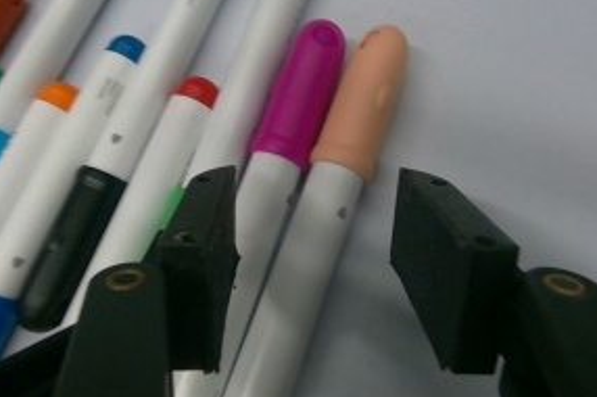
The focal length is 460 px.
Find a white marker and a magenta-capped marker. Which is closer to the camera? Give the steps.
White marker: pixel (49, 49), depth: about 15.9 cm
Magenta-capped marker: pixel (303, 88), depth: about 13.2 cm
Compare the depths: 13.2 < 15.9
Closer to the camera: magenta-capped marker
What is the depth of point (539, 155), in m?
0.125
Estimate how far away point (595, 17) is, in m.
0.135
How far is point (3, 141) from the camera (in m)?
0.148
